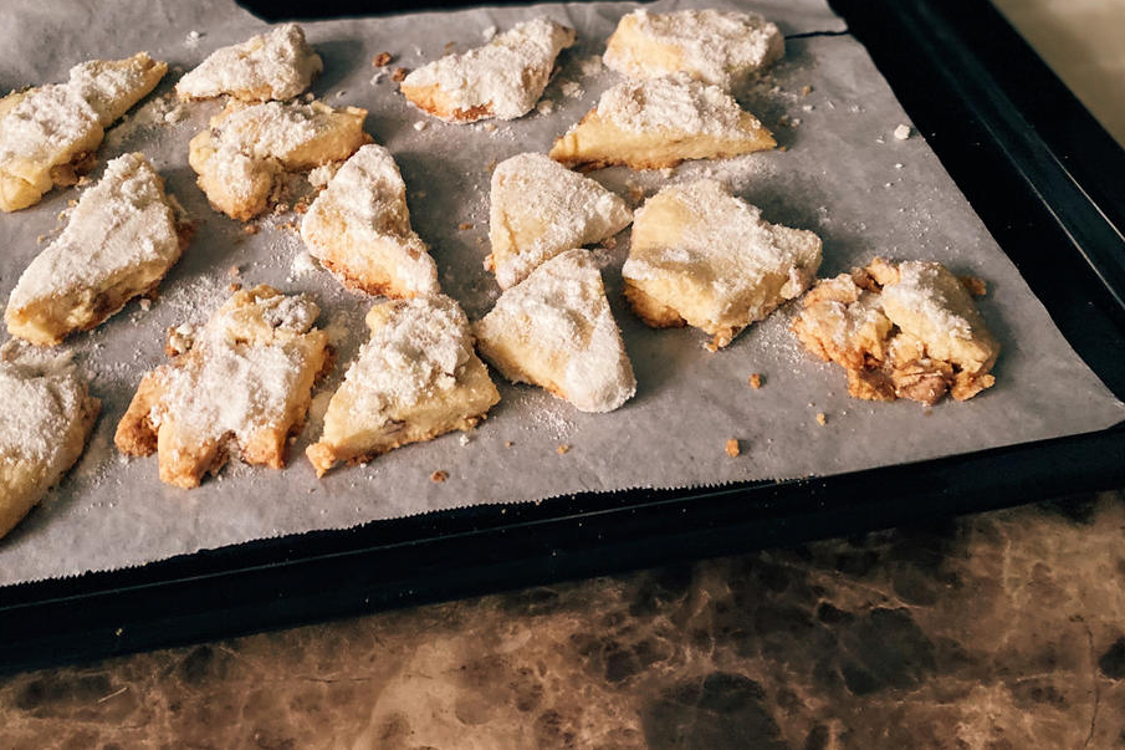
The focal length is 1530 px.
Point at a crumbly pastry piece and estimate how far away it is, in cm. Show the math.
Pixel: (660, 126)
Opposite edges: (553, 144), (755, 117)
Apparent size = sqrt((755 - 553)**2 + (144 - 117)**2) = 204 px
True size ~ 6.2 cm
Depth = focal length * true size / apparent size = 1530 * 6.2 / 204 = 46.5 cm
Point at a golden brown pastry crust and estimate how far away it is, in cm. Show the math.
Pixel: (899, 332)
Opposite edges: (802, 306), (995, 357)
Apparent size = sqrt((995 - 802)**2 + (357 - 306)**2) = 200 px
True size ~ 5.4 cm
Depth = focal length * true size / apparent size = 1530 * 5.4 / 200 = 41.3 cm
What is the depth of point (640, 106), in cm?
46.7
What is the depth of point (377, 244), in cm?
43.3
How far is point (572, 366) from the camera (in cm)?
40.4
